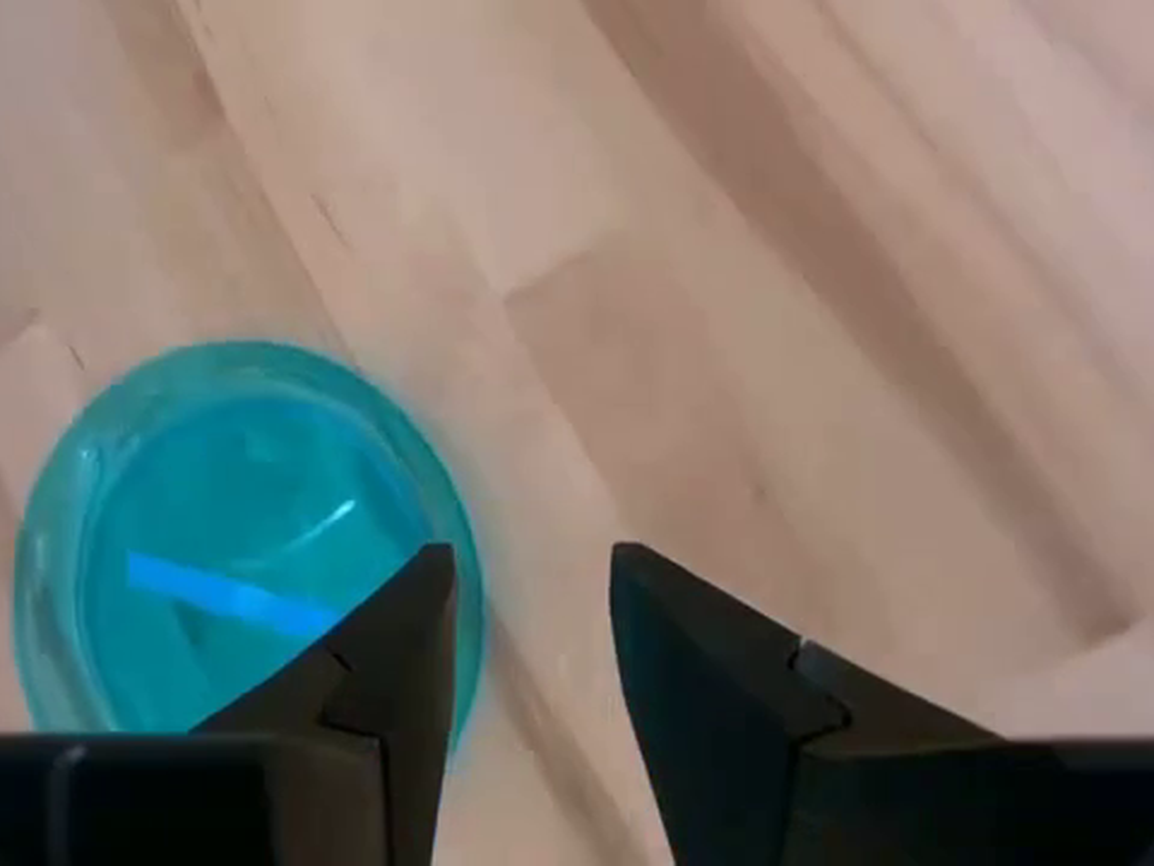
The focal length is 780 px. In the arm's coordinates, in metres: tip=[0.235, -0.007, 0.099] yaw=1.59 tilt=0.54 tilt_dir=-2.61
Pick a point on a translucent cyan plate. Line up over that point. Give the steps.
Translucent cyan plate: at (244, 491)
Going straight down, the gripper lands at: (620, 544)
Error right in the image ~ -0.116 m
Error up in the image ~ 0.014 m
Image right, in the arm's axes = (cos(yaw), sin(yaw)) = (cos(1.59), sin(1.59)) = (-0.019, 1.000)
Image up, in the arm's axes = (-sin(yaw), cos(yaw)) = (-1.000, -0.019)
Move = error right * image right + error up * image up = -0.116 * (-0.019, 1.000) + 0.014 * (-1.000, -0.019) = (-0.012, -0.116) m
Target = tip + move = (0.235, -0.007) + (-0.012, -0.116) = (0.223, -0.123) m
Distance to move = sqrt((-0.012)**2 + (-0.116)**2) = 0.117 m
Lined up before the move (within 0.02 m)? 0.117 >= 0.02, so no
